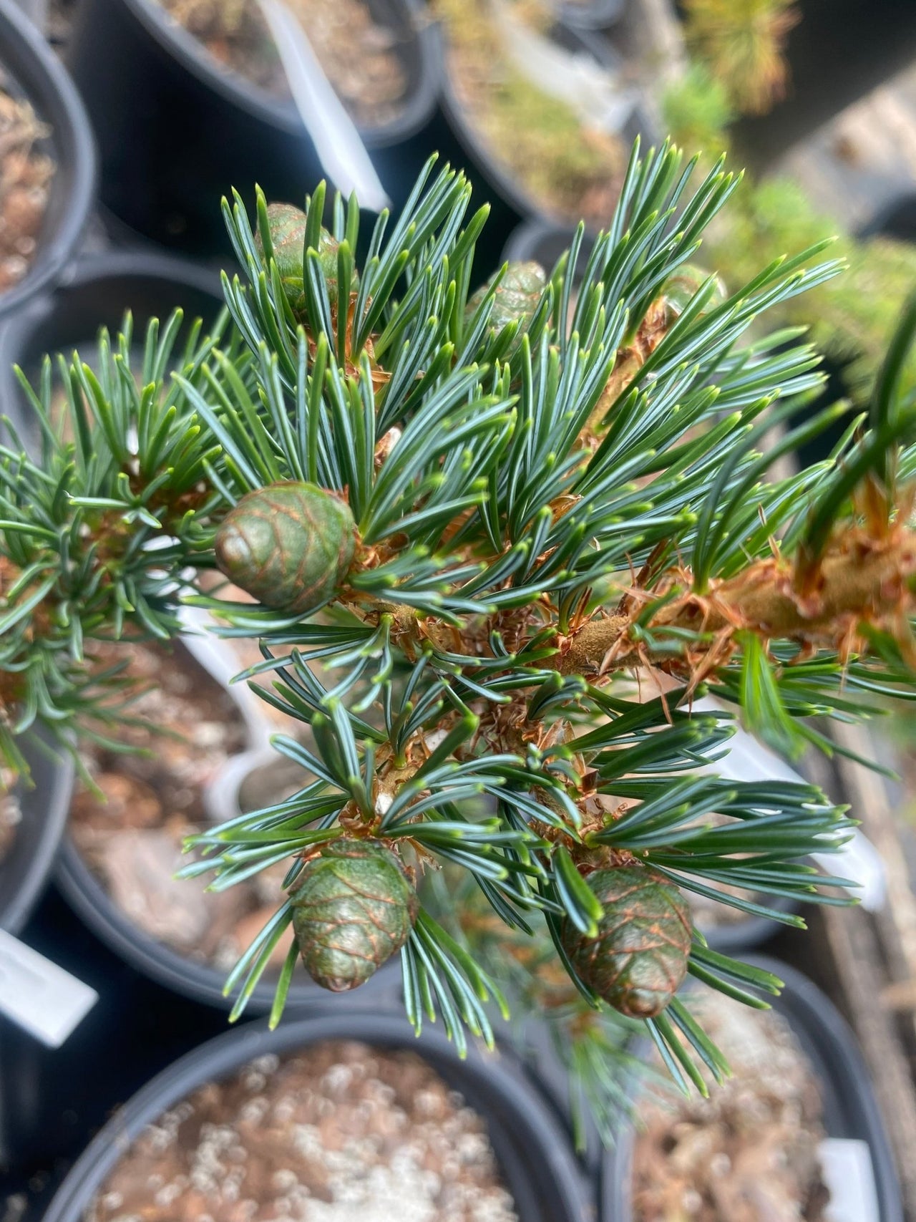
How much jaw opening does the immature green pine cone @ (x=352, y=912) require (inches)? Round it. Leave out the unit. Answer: 1
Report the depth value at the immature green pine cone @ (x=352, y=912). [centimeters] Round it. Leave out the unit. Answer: 21
